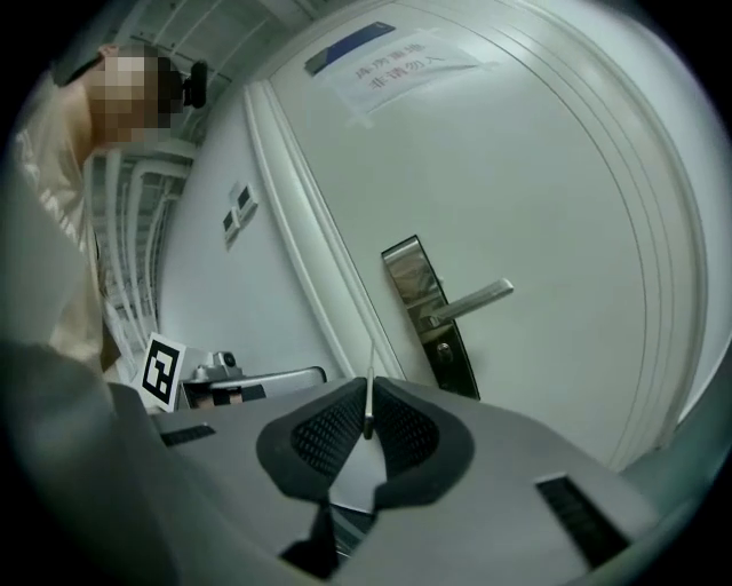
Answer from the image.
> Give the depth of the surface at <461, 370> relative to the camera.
27.1 centimeters.
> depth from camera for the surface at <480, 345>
26.2 centimeters.
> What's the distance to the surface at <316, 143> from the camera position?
31.5 centimeters.
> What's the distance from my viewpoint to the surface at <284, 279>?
40.1 centimeters.
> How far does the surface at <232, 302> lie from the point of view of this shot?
52.5 centimeters.
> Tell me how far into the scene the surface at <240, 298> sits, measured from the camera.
49.8 centimeters.
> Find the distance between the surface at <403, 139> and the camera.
25.2 centimeters.
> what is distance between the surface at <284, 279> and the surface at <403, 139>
39.9 centimeters.
